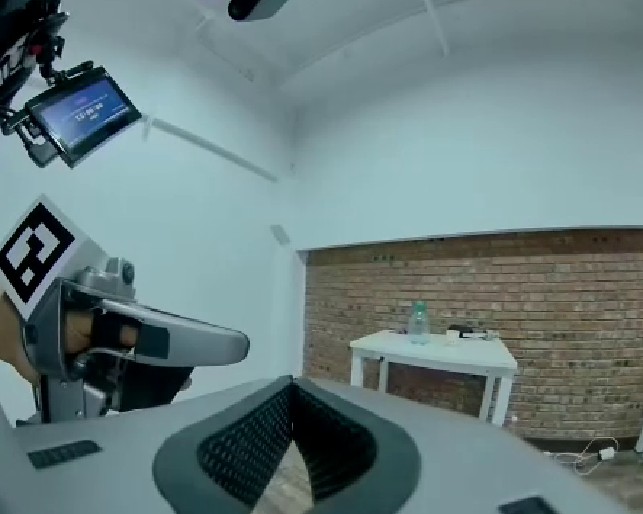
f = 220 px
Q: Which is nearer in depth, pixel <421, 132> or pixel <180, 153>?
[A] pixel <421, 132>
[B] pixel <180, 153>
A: [B]
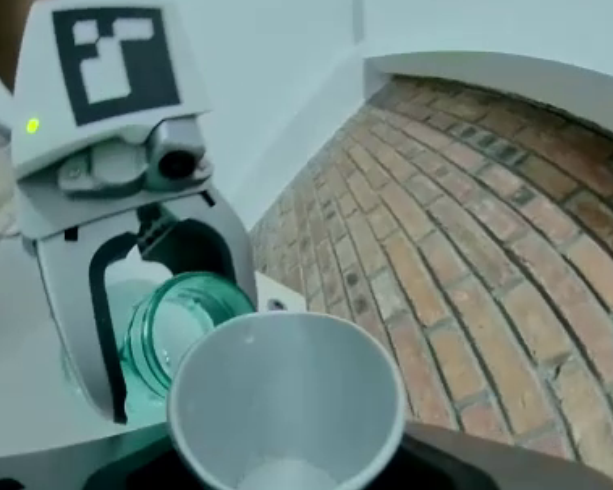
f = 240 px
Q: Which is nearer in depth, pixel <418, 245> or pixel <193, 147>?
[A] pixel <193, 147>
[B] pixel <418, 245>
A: [A]
